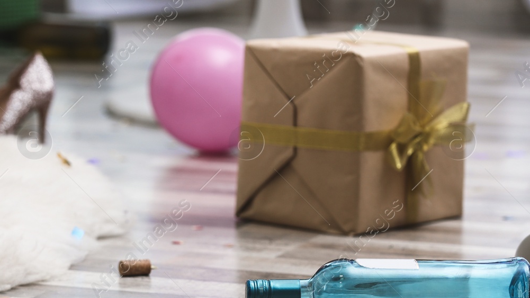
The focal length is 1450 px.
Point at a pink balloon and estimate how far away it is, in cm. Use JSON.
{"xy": [200, 88], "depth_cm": 252.9}
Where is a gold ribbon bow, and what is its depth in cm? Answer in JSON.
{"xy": [427, 131], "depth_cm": 202.8}
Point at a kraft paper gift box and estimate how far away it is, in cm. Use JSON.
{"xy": [352, 131], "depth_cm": 199.7}
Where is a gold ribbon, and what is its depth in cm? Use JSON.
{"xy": [395, 138], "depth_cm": 202.2}
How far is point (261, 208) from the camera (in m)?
2.108
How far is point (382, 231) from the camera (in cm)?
206.5
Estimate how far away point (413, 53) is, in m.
2.021
